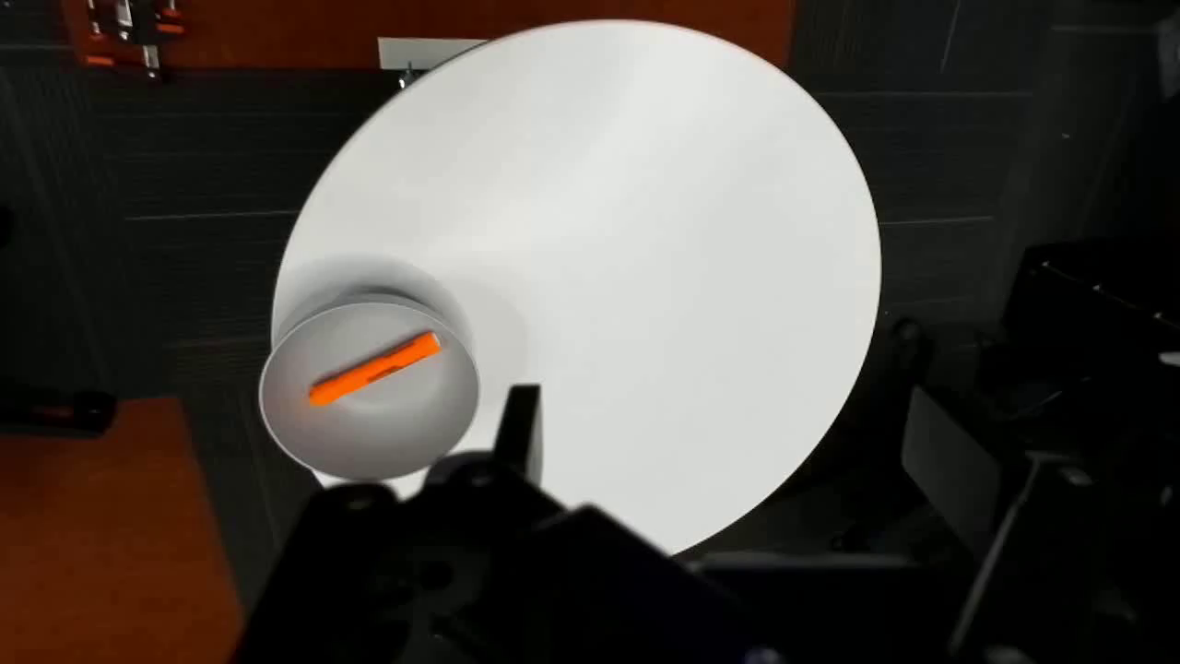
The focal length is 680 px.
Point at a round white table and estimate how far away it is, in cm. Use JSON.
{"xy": [626, 220], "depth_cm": 61.0}
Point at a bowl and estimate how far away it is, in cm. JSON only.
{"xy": [388, 440], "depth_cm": 61.2}
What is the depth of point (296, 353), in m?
0.552
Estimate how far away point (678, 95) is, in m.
0.567
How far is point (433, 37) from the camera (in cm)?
116.6
